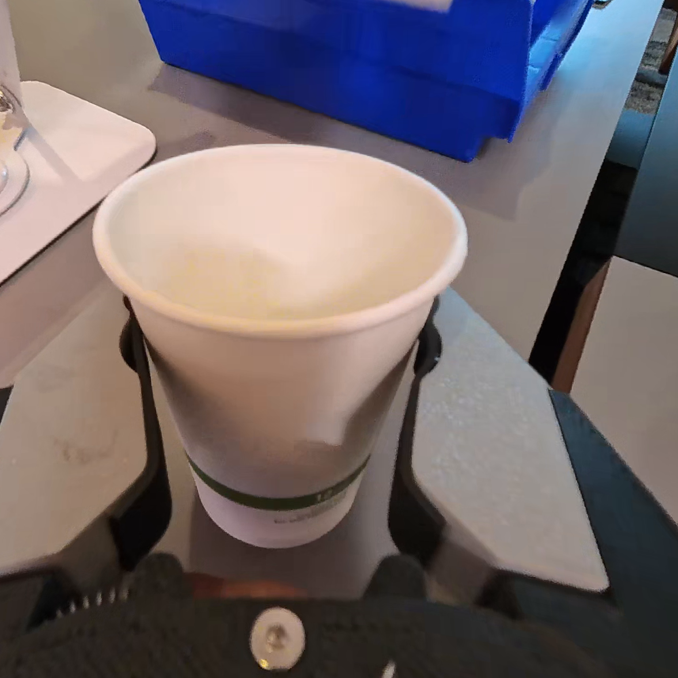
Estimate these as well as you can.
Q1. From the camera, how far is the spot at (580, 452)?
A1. approx. 3.3in

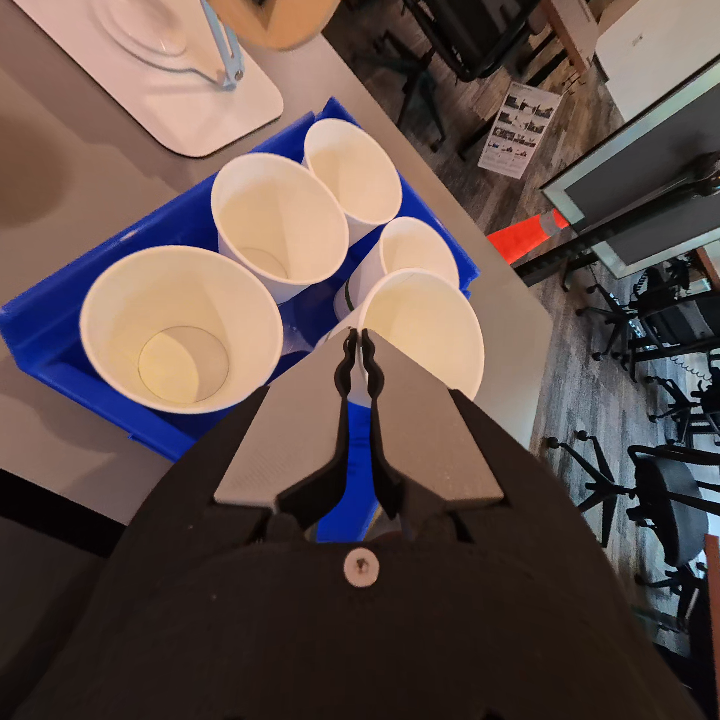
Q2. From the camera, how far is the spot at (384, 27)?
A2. approx. 72.2in

